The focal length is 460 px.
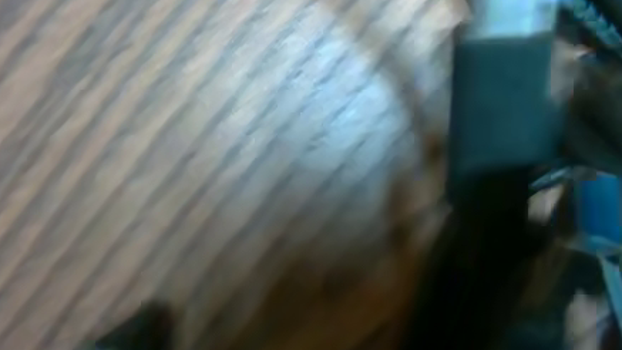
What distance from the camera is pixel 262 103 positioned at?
10.3 cm

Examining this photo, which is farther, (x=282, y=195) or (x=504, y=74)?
(x=282, y=195)

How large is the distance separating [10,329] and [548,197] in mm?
116

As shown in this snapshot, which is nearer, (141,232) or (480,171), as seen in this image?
(480,171)

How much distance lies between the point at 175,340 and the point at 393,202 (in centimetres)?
5.6

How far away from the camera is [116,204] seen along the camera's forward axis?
10.4 cm

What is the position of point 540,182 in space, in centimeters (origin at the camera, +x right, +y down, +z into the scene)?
(4.2, 0.1, 8.3)

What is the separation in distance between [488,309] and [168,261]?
67 millimetres

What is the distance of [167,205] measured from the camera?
103 mm

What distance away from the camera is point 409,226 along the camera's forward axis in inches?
3.91

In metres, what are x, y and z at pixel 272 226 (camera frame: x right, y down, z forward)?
(-0.008, 0.011, 0.101)

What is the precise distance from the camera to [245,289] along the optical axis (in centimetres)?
10.1

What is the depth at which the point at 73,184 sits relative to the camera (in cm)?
10.5

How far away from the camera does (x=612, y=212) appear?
69mm

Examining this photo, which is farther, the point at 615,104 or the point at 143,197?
the point at 143,197

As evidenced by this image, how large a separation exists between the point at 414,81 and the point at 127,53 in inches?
2.58

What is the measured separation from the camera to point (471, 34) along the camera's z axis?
0.270 ft

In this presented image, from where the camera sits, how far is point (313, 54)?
0.103m

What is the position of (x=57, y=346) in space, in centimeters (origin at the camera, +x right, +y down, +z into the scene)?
(-5.5, 3.8, 10.3)

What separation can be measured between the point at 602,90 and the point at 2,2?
0.436ft

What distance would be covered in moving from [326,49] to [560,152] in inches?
2.07
